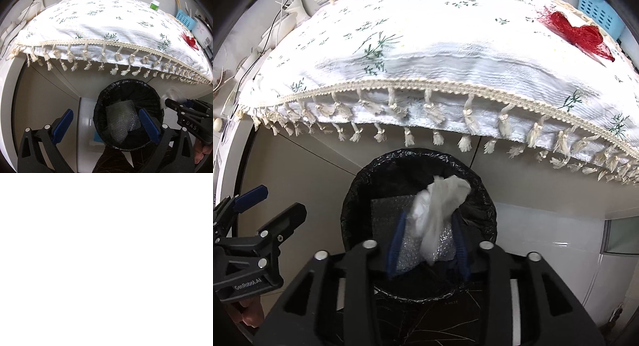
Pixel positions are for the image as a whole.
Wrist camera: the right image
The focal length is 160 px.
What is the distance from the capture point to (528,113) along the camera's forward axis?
101mm

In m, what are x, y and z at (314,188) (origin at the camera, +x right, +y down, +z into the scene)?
(-0.365, 0.046, 0.425)

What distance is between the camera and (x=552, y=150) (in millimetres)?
128

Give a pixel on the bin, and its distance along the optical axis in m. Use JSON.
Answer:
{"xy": [351, 213], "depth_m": 0.291}

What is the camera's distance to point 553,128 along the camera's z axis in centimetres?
10.8

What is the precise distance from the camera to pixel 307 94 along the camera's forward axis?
12.0 cm

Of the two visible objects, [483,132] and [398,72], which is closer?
[398,72]

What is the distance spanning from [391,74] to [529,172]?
30.4cm

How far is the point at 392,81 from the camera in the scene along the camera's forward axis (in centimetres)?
10.4

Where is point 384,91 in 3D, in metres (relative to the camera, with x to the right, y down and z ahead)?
(-0.037, -0.066, 0.117)

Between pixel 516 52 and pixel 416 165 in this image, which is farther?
pixel 416 165

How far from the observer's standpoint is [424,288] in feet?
0.835

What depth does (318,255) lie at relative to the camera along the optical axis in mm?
62

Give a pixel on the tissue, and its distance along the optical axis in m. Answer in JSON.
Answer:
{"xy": [439, 207], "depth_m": 0.109}

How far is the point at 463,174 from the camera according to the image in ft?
0.884

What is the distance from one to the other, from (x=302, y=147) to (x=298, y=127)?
22.5cm

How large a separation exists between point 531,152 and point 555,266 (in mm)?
1000

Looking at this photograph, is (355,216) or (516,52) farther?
(355,216)

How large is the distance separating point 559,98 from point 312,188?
57.5 cm
